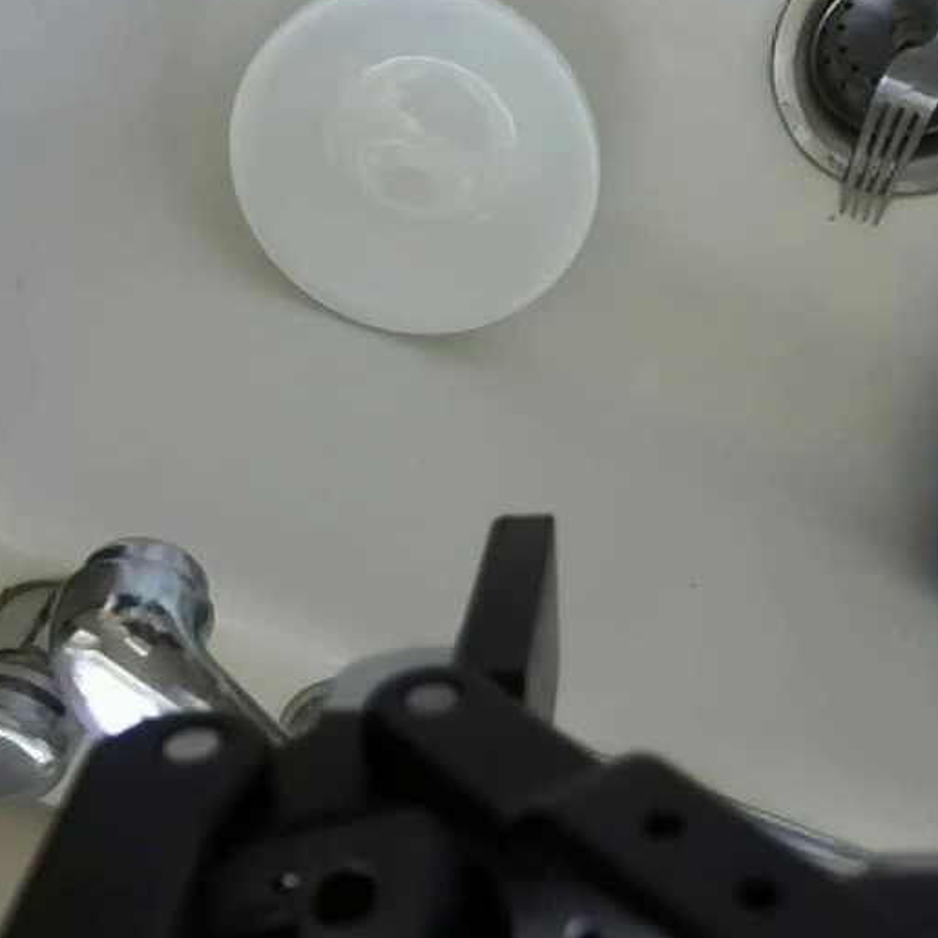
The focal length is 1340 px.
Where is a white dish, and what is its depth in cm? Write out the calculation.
Location: (411, 123)
Edge pixels: (230, 156), (597, 156)
Size in the image = 597 - 230 = 367 px
True size ≈ 13.5 cm
Depth = focal length * true size / size in the image = 1340 * 13.5 / 367 = 49.3 cm
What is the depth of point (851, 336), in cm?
58.0
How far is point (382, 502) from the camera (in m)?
0.522
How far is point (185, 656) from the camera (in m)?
0.237
